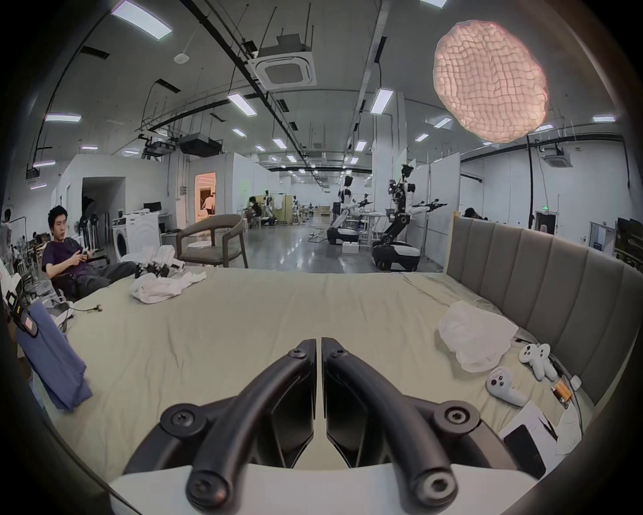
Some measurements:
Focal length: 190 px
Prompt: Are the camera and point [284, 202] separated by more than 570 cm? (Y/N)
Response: Y.

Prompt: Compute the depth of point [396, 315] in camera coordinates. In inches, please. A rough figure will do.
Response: About 24 in.

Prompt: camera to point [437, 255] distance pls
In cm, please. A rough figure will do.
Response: About 277 cm.

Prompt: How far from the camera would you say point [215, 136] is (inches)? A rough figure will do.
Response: About 224 in.

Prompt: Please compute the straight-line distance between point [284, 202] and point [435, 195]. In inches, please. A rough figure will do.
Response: About 223 in.

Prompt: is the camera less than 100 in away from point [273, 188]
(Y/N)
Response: N.

